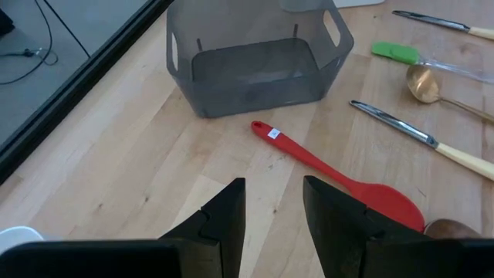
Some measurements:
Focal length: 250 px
Figure out whether the pale-handled knife @ (481, 166) lies left or right of the hand.
A: left
B: right
B
Forward distance along the approach axis, fingertips to the grey bin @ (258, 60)?
A: 27.9 centimetres
B: 39.7 centimetres
C: 19.7 centimetres
A
With a tolerance of 2 centimetres, is the gripper pointed at the grey bin?
A: No
B: Yes
A
What lateral offset separates the red spoon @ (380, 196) from the gripper's fingertips?
A: right by 11.9 centimetres
B: left by 11.9 centimetres
A
What is the remaining forward travel for the fingers to reach the red spoon?
A: 6.2 centimetres
B: 3.3 centimetres
C: 11.6 centimetres
D: 1.8 centimetres
C
Please tell me how far I should go up or down in the end effector's frame to center on the red spoon.
A: up by 8.0 centimetres
B: down by 8.0 centimetres
B
